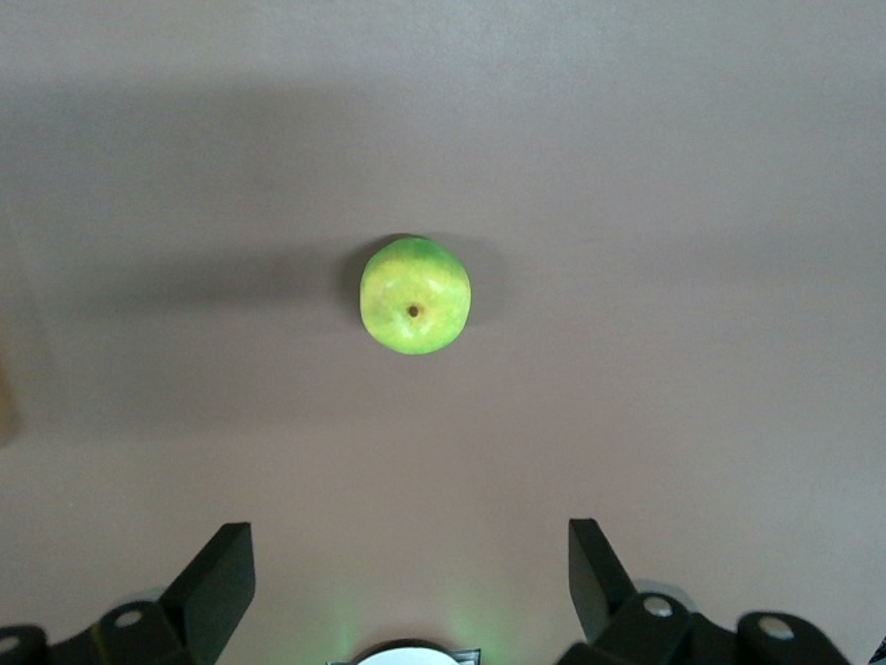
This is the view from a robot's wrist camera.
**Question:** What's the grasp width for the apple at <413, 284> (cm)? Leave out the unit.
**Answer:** 7.4

